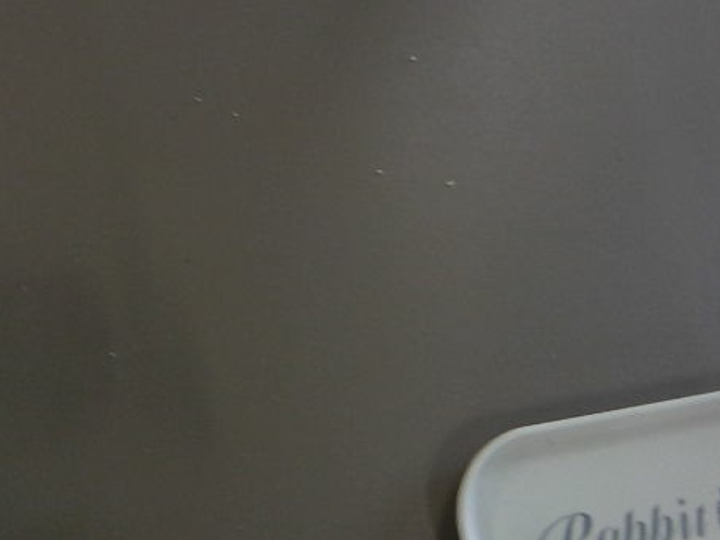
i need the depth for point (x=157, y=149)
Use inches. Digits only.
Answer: 12.3
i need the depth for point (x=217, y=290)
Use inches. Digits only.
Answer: 11.8
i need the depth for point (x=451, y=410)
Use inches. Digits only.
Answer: 11.8
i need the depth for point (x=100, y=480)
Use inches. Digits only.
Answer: 10.7
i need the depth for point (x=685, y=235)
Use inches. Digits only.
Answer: 13.4
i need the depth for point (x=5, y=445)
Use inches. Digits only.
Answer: 10.6
